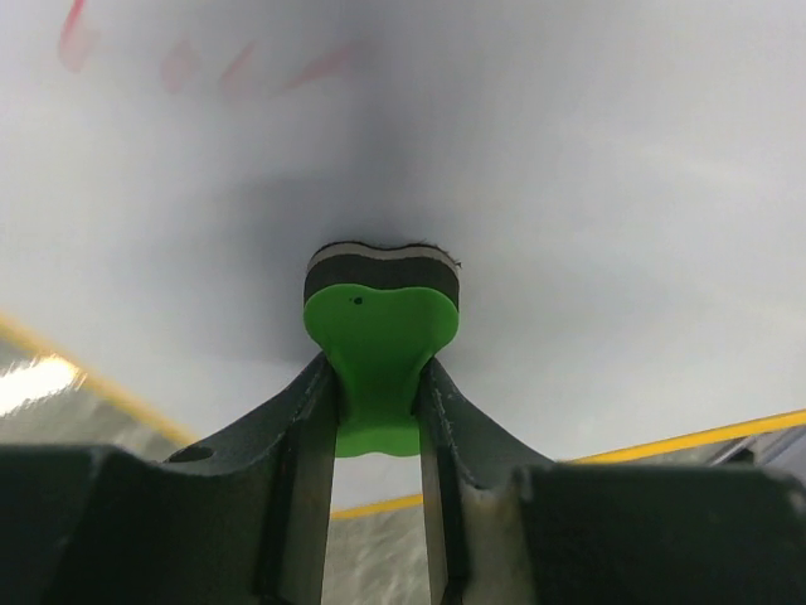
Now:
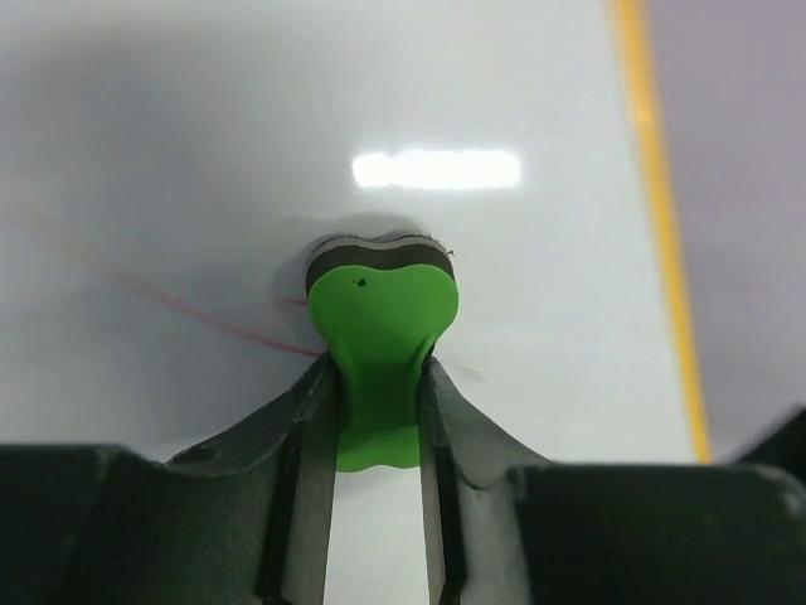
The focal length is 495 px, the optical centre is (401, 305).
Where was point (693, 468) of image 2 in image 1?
on the gripper
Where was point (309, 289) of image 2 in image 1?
moved
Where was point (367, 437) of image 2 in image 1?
moved
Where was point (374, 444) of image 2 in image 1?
moved
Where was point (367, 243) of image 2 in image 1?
moved
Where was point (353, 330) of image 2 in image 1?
moved
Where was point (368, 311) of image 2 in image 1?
moved
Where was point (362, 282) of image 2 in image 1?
moved
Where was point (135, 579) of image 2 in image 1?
on the gripper
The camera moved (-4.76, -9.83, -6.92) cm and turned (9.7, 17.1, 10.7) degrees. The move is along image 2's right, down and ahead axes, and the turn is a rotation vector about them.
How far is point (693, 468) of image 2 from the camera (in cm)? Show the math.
Match in image 1: it moves with the camera, so can't triangulate
Depth by eye ≈ 3.4 cm
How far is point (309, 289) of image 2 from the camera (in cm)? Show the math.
Match in image 1: it moved, so can't triangulate
Depth by eye ≈ 11.8 cm
